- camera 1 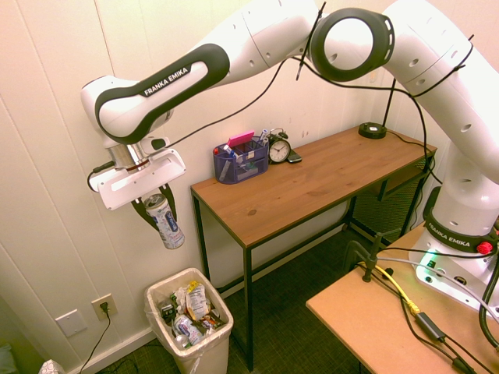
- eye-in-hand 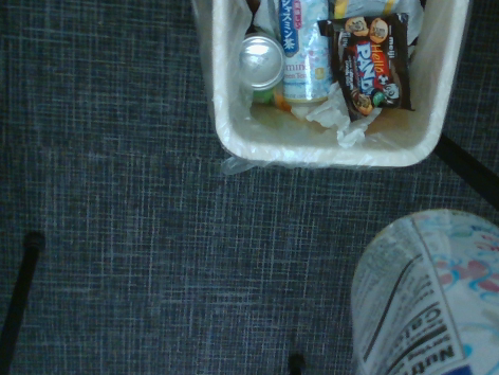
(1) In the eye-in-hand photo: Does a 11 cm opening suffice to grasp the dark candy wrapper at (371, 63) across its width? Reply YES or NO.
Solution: YES
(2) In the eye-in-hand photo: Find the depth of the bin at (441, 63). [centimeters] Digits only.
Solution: 59.1
